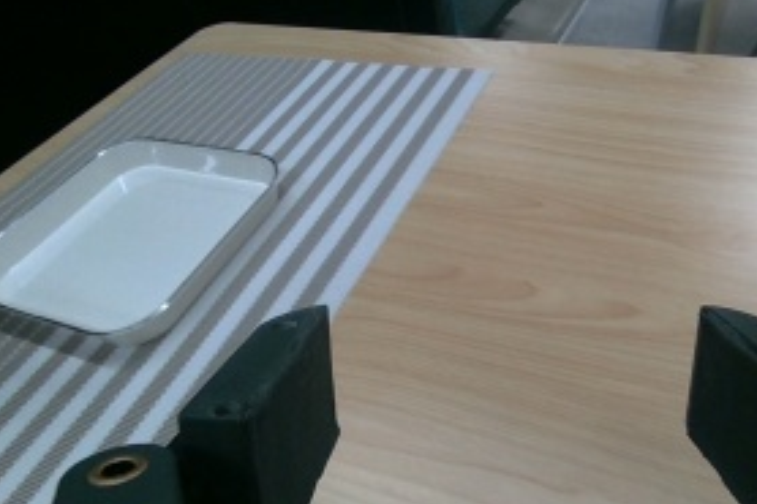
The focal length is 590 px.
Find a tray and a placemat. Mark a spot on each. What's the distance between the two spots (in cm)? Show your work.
Tray: at (102, 262), depth ≈ 35.2 cm
Placemat: at (17, 396), depth ≈ 29.3 cm
Difference across the image ≈ 7.1 cm
Depth difference = 35.2 - 29.3 = 5.9 cm
Distance = √(difference across the image² + depth difference²) = √(7.1² + 5.9²) = 9.2 cm
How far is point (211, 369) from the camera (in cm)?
28.8
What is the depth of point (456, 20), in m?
1.565
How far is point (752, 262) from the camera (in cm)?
28.6
